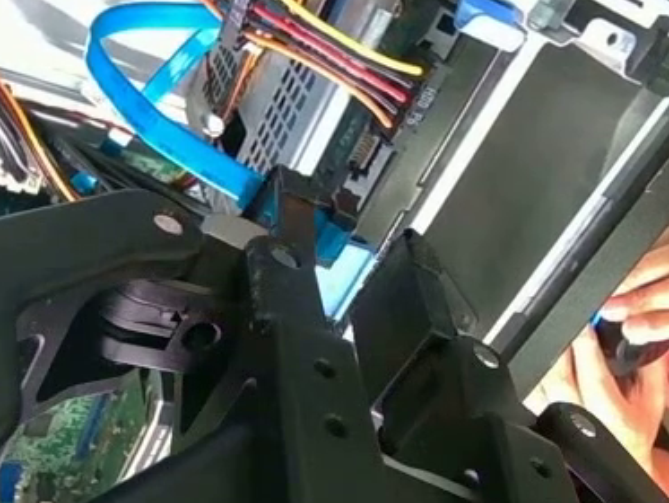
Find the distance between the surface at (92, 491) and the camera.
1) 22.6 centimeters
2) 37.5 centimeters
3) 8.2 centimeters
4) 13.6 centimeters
2)
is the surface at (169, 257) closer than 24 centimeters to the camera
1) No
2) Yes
2)
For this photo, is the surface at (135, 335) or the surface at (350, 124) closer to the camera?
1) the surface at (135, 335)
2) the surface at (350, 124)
1)
